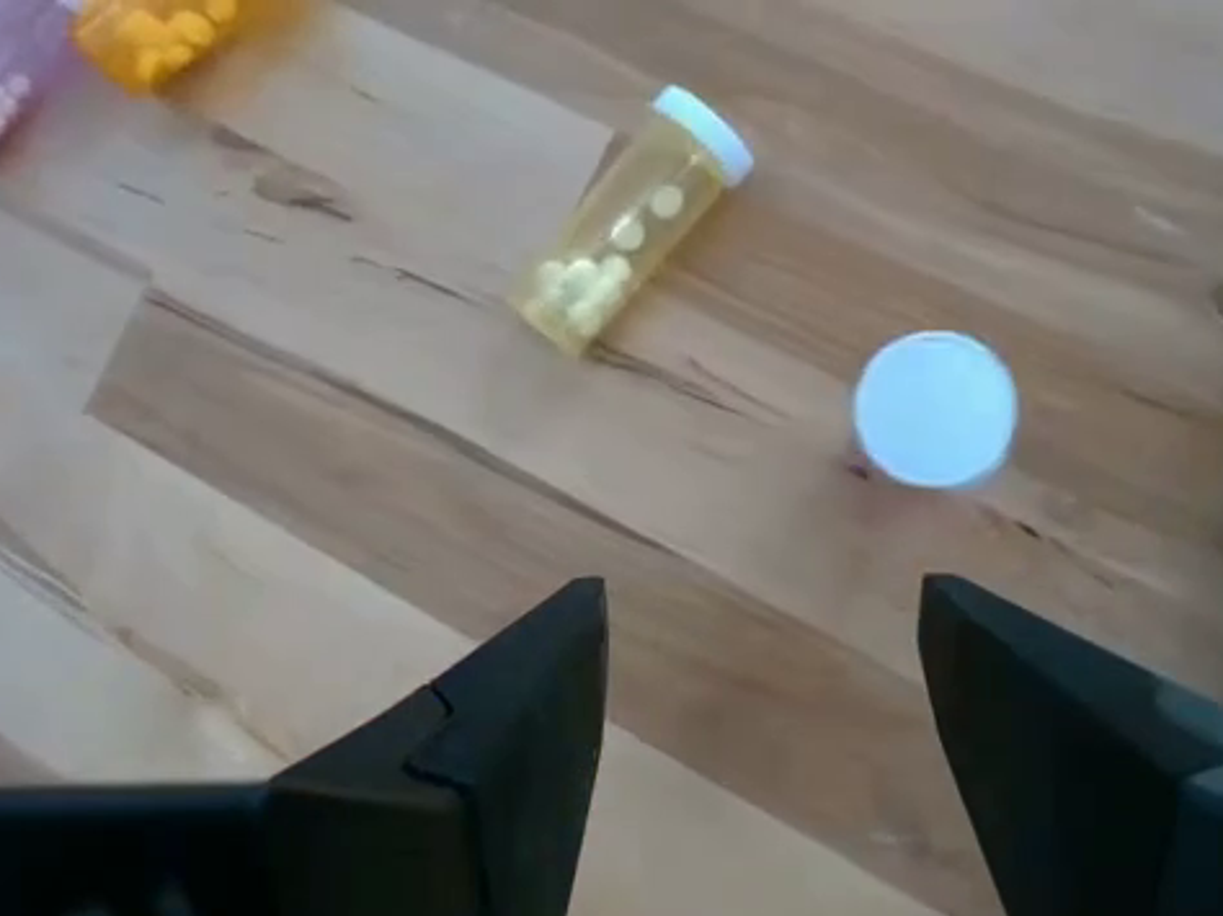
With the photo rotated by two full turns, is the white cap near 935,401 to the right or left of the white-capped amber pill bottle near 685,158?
Right
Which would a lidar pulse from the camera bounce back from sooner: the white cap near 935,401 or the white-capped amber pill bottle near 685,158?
The white cap
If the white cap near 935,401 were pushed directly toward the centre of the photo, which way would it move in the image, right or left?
Left
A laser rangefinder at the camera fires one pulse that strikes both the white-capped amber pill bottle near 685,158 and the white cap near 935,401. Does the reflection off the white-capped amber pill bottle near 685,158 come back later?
Yes
